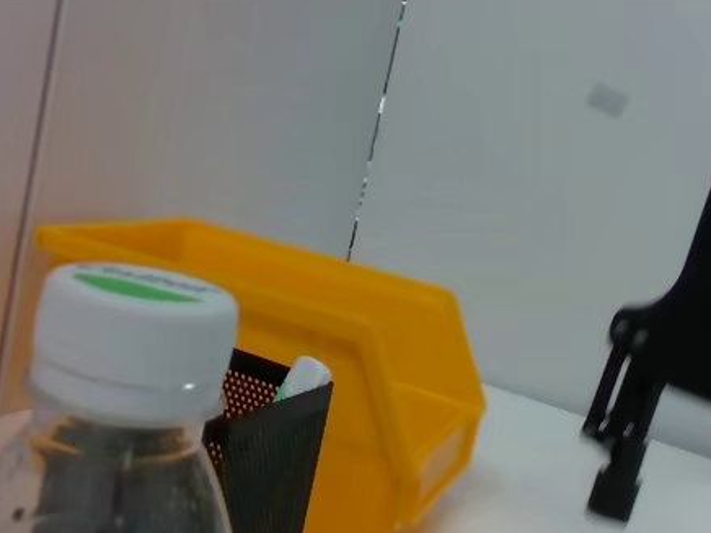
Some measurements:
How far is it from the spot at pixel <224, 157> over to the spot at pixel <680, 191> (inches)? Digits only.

14.5

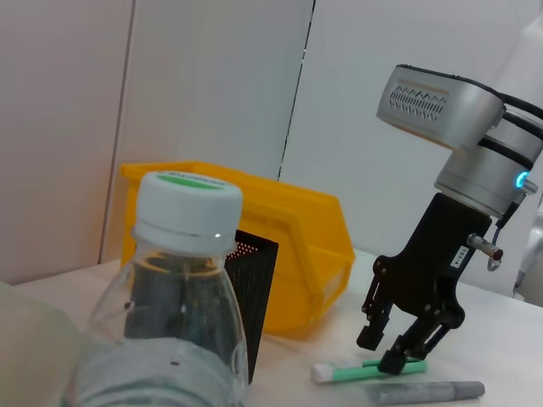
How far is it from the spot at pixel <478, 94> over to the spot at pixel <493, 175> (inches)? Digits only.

2.5

